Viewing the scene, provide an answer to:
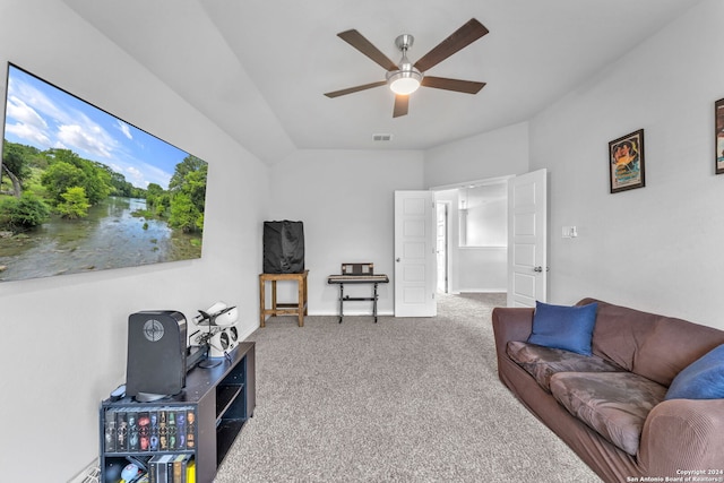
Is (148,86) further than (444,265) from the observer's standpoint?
No

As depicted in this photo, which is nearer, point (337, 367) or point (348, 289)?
point (337, 367)

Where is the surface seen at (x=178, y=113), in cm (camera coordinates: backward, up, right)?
(-228, 103, -148)

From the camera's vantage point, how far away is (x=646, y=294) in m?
2.16

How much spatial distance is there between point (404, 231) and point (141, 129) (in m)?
3.45

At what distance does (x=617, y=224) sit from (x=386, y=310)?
3.18 m

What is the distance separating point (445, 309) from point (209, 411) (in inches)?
167

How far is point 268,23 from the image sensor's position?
1.91 meters

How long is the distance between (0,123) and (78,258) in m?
0.61

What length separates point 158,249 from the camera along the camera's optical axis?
1945mm

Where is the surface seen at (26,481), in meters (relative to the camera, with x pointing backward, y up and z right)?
(-1.19, -1.01, -1.41)

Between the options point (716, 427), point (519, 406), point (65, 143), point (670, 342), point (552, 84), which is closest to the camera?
point (716, 427)

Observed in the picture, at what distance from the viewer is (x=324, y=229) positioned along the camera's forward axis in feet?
15.5

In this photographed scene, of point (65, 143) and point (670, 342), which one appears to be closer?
point (65, 143)

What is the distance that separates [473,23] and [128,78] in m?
2.05

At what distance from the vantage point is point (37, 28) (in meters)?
1.25

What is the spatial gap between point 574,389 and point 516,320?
2.68 ft

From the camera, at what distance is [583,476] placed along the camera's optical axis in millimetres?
1488

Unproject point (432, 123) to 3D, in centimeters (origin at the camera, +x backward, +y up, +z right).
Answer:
(-367, 153, 92)

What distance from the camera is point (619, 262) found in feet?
7.82

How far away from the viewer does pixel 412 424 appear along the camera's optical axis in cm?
193

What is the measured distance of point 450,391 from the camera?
2.33 meters

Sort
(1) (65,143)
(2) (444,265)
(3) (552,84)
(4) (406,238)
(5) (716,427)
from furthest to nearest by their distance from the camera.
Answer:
(2) (444,265), (4) (406,238), (3) (552,84), (1) (65,143), (5) (716,427)
